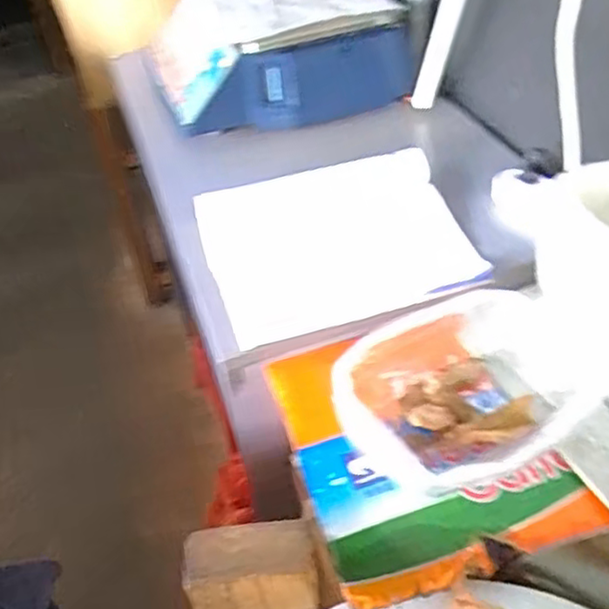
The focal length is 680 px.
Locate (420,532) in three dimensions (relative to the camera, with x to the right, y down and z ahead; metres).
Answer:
(0.100, 0.197, 0.594)

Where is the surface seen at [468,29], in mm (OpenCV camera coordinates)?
(247, -415, 990)

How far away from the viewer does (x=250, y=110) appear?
102.2cm

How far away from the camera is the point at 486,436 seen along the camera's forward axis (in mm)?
636

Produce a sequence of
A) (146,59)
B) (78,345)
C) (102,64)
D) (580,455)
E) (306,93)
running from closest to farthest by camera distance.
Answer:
(580,455) → (306,93) → (146,59) → (102,64) → (78,345)

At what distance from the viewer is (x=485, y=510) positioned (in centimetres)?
60.3

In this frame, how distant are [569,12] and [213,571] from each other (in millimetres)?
589

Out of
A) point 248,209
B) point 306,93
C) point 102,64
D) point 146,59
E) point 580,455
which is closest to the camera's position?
point 580,455

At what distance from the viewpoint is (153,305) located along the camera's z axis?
1974 millimetres

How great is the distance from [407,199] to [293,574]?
538 mm

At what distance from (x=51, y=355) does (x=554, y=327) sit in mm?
1509

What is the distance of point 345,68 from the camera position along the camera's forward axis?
1.00 metres

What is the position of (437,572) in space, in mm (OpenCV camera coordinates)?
(110, 220, 565)

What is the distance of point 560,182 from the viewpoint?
0.69 m

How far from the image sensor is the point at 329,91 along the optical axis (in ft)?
3.35

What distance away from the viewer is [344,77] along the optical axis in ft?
3.33

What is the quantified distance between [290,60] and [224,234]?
0.28m

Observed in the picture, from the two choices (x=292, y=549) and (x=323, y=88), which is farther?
(x=323, y=88)

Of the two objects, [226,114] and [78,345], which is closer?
[226,114]

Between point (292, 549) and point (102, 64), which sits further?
point (102, 64)

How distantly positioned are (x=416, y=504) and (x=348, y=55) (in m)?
0.67

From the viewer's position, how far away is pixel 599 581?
1.805ft

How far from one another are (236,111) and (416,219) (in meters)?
0.33
